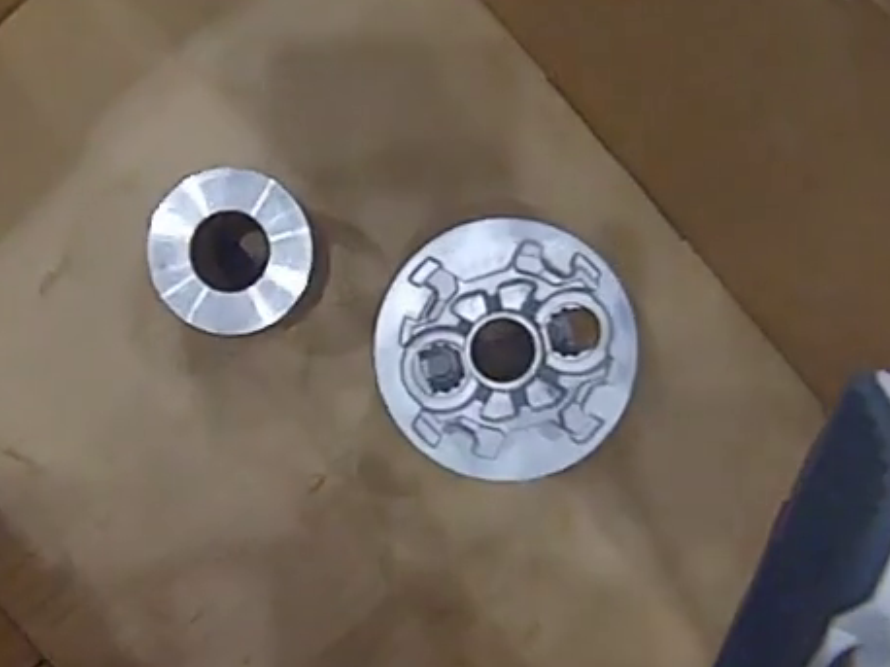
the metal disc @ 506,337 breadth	61mm
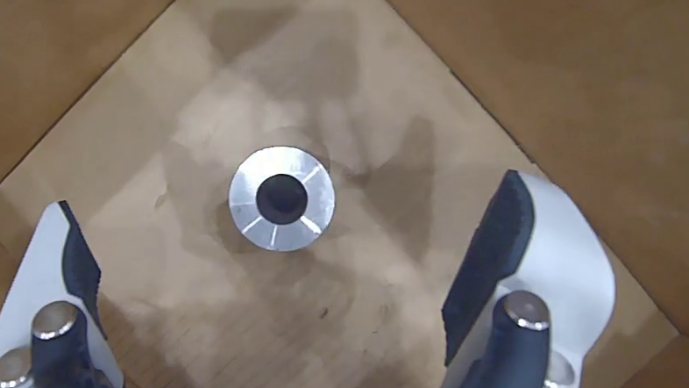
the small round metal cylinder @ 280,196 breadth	38mm
